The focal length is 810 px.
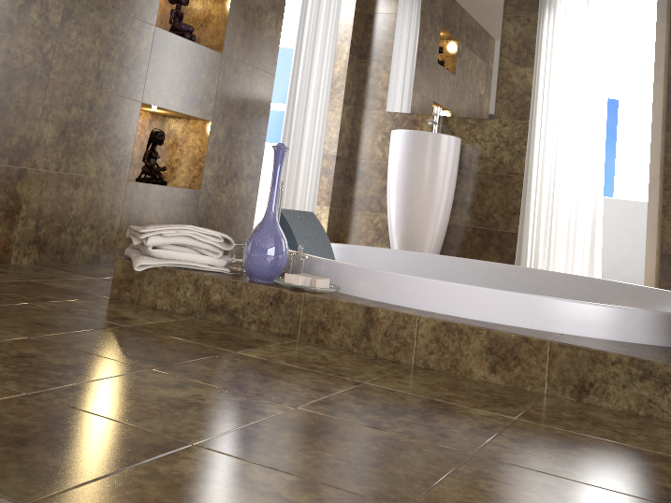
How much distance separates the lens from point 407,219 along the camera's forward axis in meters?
5.18

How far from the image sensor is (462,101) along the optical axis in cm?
544

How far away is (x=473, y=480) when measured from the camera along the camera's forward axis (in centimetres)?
134

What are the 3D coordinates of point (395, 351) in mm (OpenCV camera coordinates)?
(155, 247, 2249)

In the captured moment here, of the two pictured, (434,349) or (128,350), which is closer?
(128,350)

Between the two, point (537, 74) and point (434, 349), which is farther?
point (537, 74)

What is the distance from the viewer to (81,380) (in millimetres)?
1588

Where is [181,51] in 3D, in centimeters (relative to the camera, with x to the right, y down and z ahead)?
(-75, -94, 381)

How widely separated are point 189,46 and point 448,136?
6.36 ft

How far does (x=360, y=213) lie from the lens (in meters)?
5.75

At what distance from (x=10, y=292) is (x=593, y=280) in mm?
2492

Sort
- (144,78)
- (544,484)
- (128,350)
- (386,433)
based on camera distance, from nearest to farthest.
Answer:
(544,484)
(386,433)
(128,350)
(144,78)

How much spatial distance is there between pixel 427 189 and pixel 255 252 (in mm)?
2838

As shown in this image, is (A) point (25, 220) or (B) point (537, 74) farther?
(B) point (537, 74)

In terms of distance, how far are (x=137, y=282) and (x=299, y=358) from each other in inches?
29.0

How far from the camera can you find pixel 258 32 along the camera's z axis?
4.43m

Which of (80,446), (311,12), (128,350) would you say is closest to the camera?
(80,446)

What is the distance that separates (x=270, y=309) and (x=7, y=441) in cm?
123

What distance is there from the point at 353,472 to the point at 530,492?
0.26 metres

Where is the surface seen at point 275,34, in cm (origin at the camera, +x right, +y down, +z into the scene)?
(-35, -124, 460)

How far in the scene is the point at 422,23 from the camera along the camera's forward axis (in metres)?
5.55

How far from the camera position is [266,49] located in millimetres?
4534

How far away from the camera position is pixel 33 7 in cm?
293
